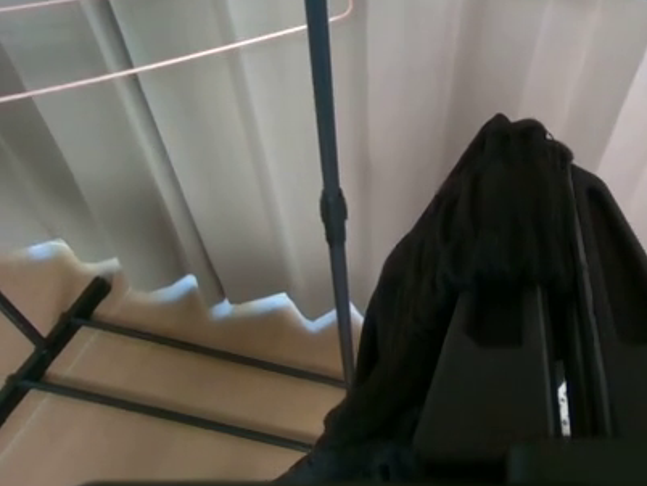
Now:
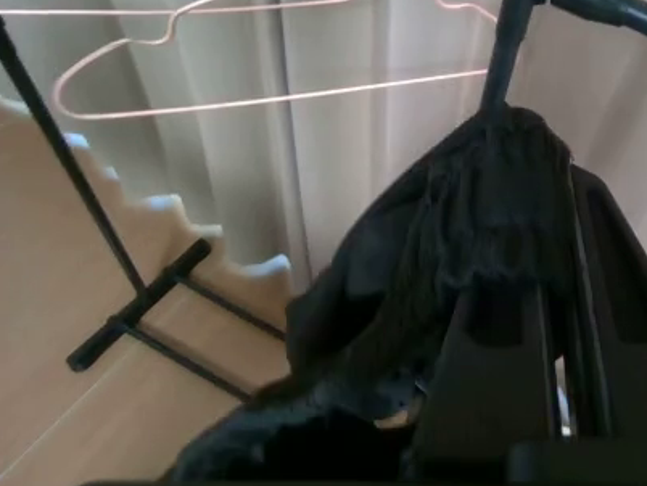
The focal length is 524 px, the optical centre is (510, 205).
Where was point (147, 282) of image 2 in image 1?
[45, 333]
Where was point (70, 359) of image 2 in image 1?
out of view
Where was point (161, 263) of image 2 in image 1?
[57, 310]
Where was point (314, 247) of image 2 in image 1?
[215, 253]
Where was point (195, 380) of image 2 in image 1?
[122, 415]
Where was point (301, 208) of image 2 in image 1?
[193, 213]
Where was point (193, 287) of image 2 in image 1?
[100, 326]
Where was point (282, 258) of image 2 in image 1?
[190, 275]
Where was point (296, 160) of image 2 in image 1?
[173, 161]
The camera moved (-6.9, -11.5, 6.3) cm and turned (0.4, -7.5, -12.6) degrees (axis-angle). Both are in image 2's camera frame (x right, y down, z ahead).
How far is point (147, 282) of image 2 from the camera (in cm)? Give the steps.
Same point in image 1: (45, 333)
Lens distortion: too large to triangulate
Estimated depth: about 136.2 cm
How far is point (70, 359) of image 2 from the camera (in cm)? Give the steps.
Same point in image 1: out of view, so can't triangulate
Estimated depth: about 118.6 cm
